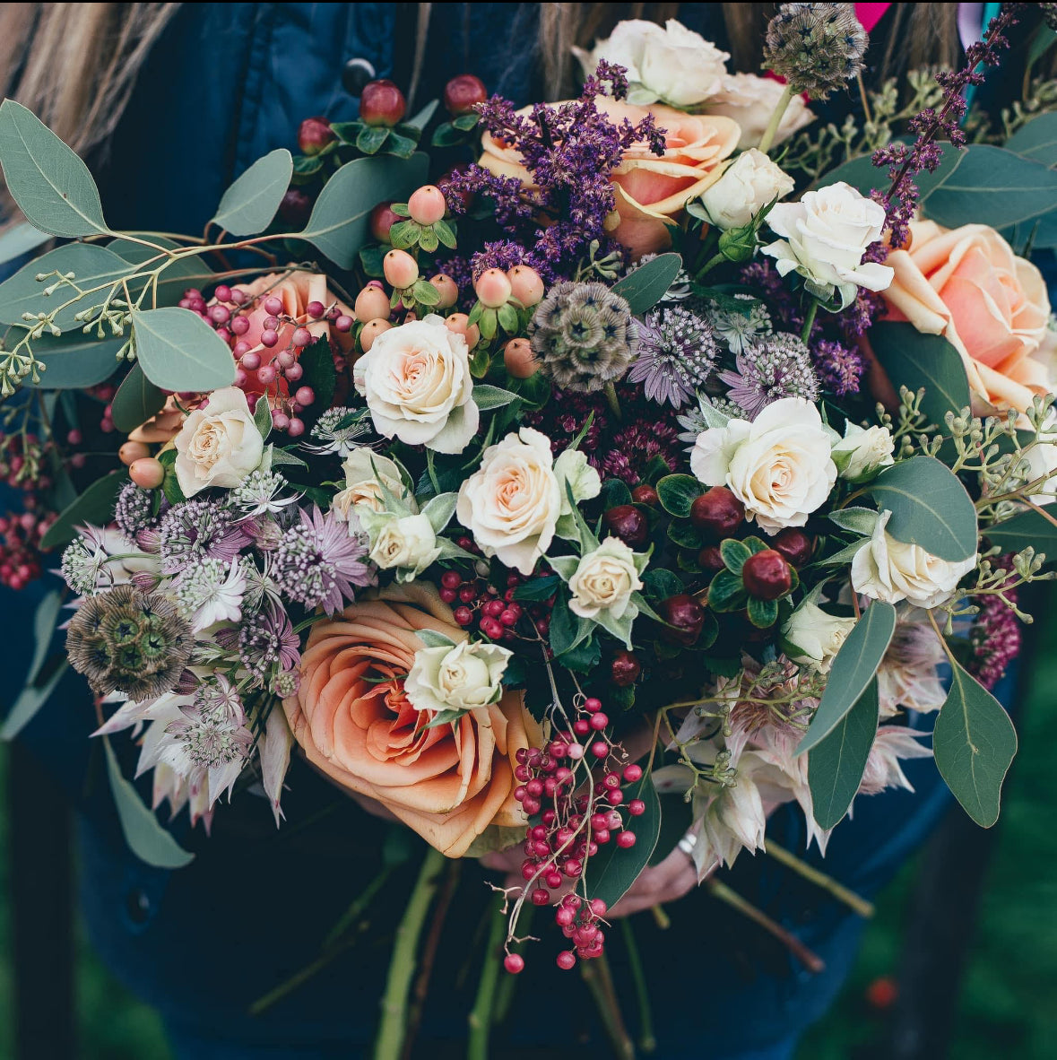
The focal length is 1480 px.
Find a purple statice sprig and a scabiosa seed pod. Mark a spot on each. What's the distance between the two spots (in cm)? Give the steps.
Purple statice sprig: at (557, 169), depth ≈ 45.3 cm
Scabiosa seed pod: at (128, 642), depth ≈ 42.5 cm
Difference in the image plane ≈ 18.9 cm
Depth difference = 45.3 - 42.5 = 2.8 cm
Distance = sqrt(difference in the image plane^2 + depth difference^2) = sqrt(18.9^2 + 2.8^2) = 19.1 cm
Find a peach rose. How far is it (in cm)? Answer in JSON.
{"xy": [398, 732], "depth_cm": 46.6}
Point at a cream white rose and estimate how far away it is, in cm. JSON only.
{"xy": [661, 62], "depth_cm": 49.4}
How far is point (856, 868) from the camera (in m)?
0.640
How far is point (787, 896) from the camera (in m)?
0.646
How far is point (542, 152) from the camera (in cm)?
46.0
